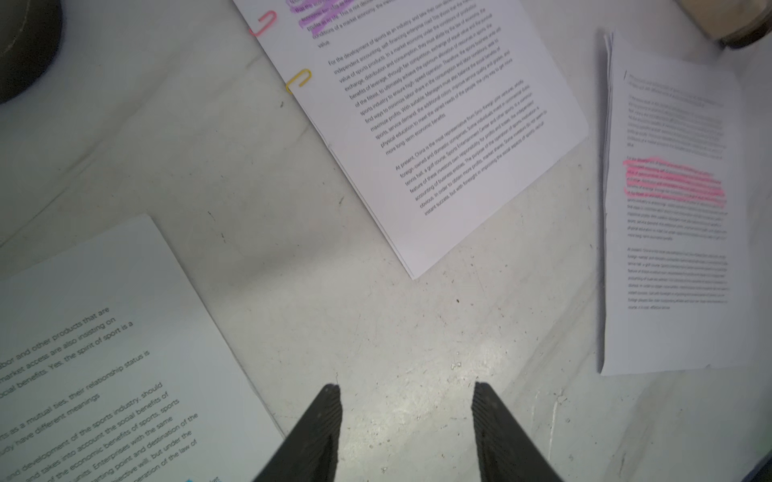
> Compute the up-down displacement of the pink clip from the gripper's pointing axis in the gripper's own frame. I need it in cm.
12.3 centimeters up in the wrist view.
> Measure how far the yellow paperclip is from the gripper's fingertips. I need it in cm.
I'd put it at 19.0 centimeters.
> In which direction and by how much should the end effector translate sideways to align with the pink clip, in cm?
About 9.8 centimeters to the left.
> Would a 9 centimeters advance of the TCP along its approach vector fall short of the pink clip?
Yes.
